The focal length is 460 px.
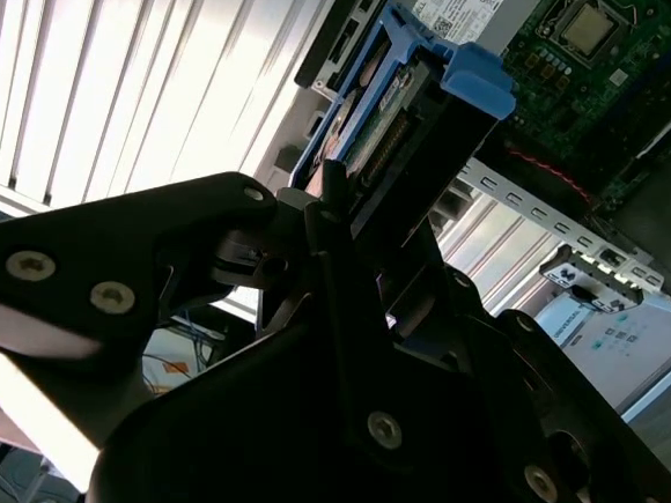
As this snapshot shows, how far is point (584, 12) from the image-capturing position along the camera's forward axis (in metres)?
0.375

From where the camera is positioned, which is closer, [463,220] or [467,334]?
[467,334]

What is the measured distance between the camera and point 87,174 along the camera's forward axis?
0.505 m

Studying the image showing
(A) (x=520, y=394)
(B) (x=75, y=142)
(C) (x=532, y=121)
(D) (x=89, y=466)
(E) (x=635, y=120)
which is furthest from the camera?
(B) (x=75, y=142)

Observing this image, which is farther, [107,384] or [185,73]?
[185,73]

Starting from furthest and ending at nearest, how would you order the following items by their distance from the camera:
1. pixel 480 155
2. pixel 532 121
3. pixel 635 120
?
pixel 532 121
pixel 635 120
pixel 480 155

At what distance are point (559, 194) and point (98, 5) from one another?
0.428 metres

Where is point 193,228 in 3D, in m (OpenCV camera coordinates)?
(-0.029, -0.005, 0.093)

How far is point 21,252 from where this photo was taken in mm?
69

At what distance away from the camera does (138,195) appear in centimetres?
9.1

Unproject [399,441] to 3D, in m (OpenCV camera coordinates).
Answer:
(0.009, 0.028, 0.068)

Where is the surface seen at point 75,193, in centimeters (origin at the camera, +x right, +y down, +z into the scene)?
(-29.8, -6.6, 52.0)

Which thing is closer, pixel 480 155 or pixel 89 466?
pixel 89 466

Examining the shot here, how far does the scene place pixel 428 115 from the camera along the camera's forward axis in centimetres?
12.1

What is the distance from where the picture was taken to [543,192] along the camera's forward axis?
31.8 cm

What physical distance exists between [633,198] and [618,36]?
0.165 m

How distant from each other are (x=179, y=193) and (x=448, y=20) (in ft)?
0.754

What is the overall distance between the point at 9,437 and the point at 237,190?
6.5 centimetres

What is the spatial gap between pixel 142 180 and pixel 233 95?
148mm

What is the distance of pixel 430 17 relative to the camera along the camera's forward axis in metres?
0.264

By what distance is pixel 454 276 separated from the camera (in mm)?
125

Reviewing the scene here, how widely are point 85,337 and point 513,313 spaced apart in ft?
0.337

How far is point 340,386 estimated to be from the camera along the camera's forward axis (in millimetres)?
71
